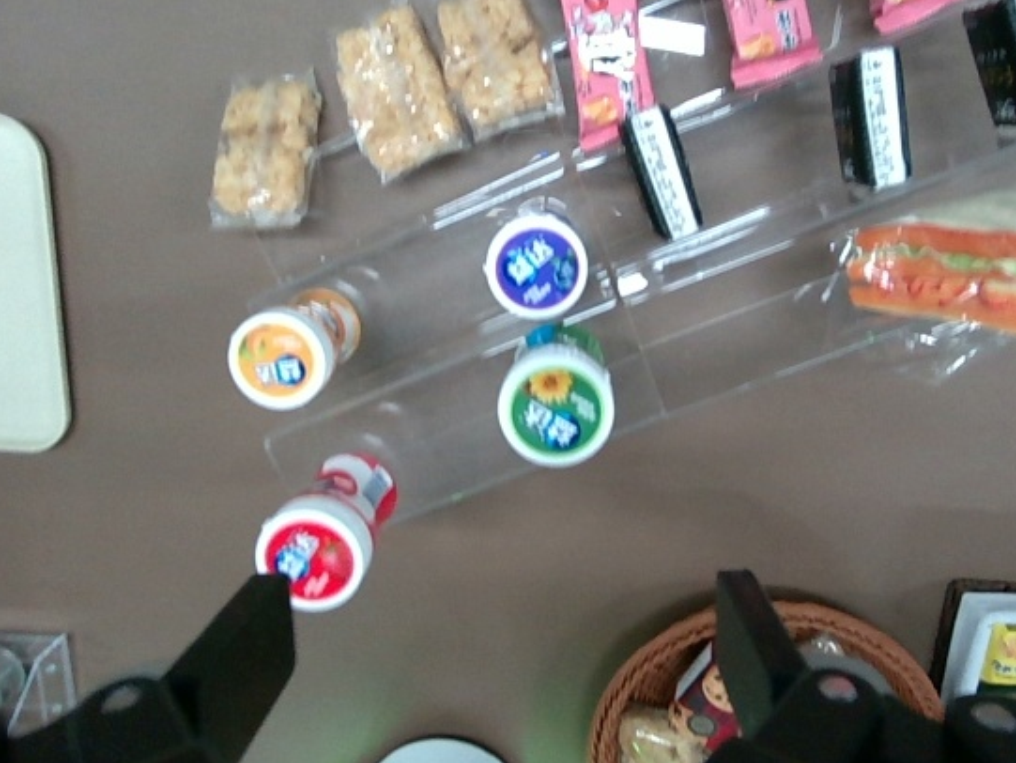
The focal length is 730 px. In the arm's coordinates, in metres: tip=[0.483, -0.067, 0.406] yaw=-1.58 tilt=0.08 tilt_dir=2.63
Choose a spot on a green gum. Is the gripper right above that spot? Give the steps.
Green gum: at (558, 404)
Where the gripper would land: (552, 365)
Gap right in the picture ≈ 0.002 m
Gap up in the picture ≈ -0.019 m
Picture right, in the arm's axes = (cos(yaw), sin(yaw)) = (cos(-1.58), sin(-1.58)) = (-0.009, -1.000)
Picture up, in the arm's axes = (-sin(yaw), cos(yaw)) = (1.000, -0.009)
Move = gap right · picture right + gap up · picture up = 0.002 · (-0.009, -1.000) + (-0.019) · (1.000, -0.009) = (-0.019, -0.002) m
Target = tip + move = (0.483, -0.067) + (-0.019, -0.002) = (0.464, -0.069) m
Length of the move = √((-0.019)² + (-0.002)²) = 0.019 m
Lined up (within 0.02 m)? 0.019 < 0.02, so yes
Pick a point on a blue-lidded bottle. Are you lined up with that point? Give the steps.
Blue-lidded bottle: at (534, 264)
Where the gripper would land: (552, 365)
Gap right in the picture ≈ -0.012 m
Gap up in the picture ≈ 0.041 m
Picture right, in the arm's axes = (cos(yaw), sin(yaw)) = (cos(-1.58), sin(-1.58)) = (-0.009, -1.000)
Picture up, in the arm's axes = (-sin(yaw), cos(yaw)) = (1.000, -0.009)
Move = gap right · picture right + gap up · picture up = -0.012 · (-0.009, -1.000) + 0.041 · (1.000, -0.009) = (0.041, 0.012) m
Target = tip + move = (0.483, -0.067) + (0.041, 0.012) = (0.524, -0.055) m
Length of the move = √(0.041² + 0.012²) = 0.043 m
Lined up (within 0.02 m)? 0.043 ≥ 0.02, so no
